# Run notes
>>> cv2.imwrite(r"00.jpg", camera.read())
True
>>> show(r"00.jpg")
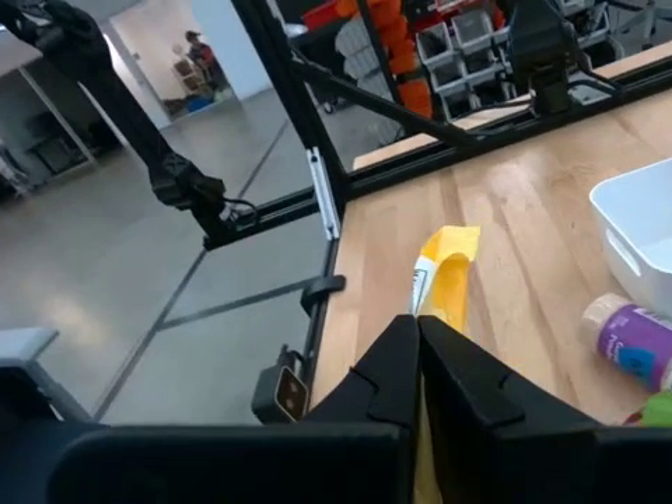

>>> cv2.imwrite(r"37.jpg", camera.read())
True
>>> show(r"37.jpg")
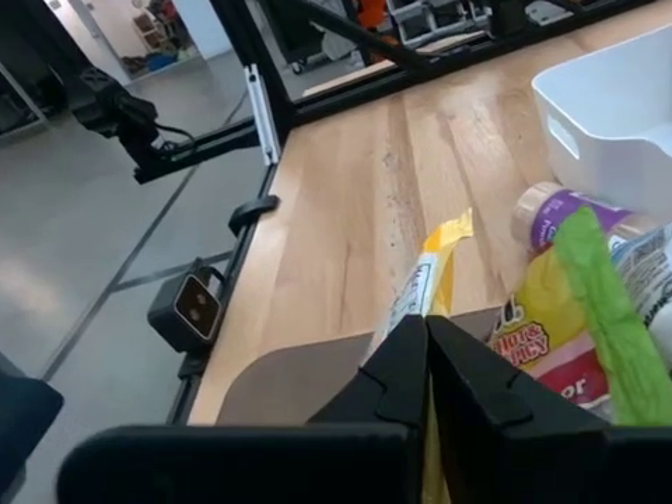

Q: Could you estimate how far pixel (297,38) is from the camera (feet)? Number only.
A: 13
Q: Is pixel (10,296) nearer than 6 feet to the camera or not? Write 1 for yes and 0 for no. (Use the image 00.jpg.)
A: 0
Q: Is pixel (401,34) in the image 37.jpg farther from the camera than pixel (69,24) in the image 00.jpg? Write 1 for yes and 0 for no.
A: 1
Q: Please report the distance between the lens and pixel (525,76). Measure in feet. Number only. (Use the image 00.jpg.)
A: 2
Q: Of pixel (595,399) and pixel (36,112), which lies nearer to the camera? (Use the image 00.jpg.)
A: pixel (595,399)
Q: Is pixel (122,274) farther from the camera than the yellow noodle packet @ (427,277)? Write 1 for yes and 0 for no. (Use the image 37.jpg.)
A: 1
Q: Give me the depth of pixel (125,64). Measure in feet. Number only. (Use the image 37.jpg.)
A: 16
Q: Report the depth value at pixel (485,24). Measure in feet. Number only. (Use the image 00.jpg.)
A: 7
